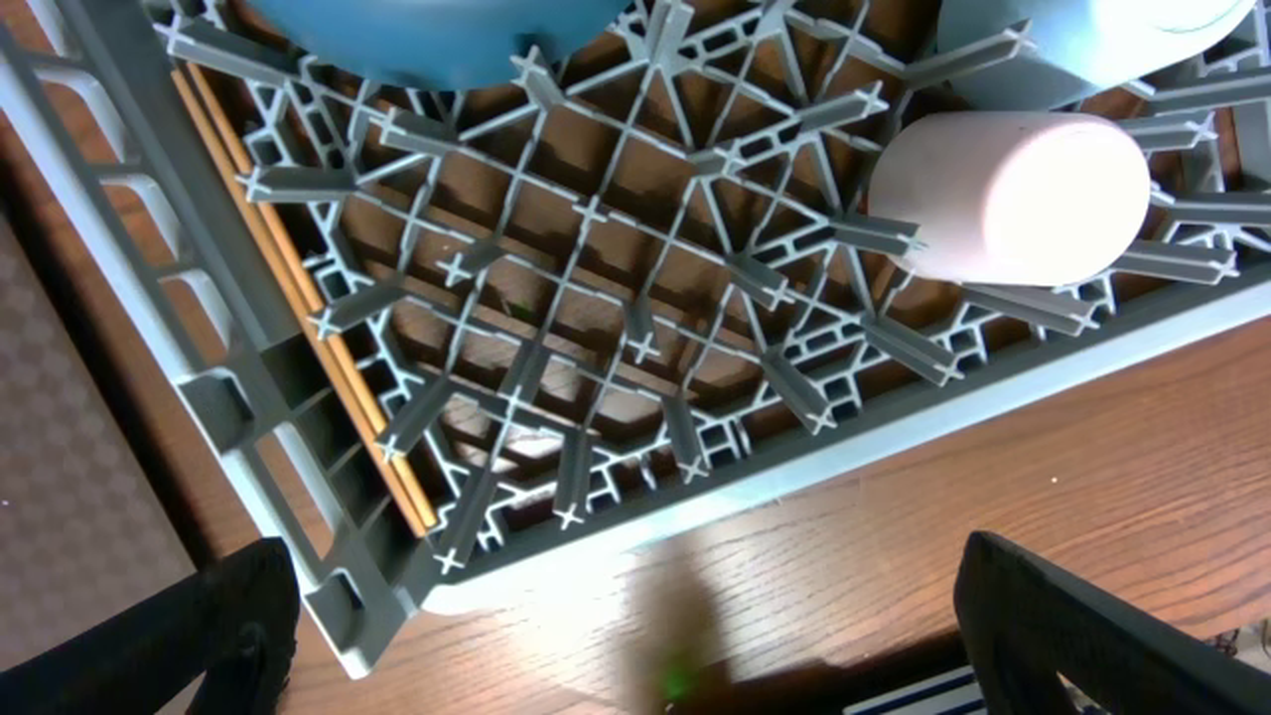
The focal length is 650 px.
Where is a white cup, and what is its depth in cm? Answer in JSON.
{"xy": [1021, 185], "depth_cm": 21.3}
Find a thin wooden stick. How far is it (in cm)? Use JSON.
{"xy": [227, 149], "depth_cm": 28.7}
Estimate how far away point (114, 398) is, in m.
0.331
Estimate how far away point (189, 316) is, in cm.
26.6
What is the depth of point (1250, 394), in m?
0.356
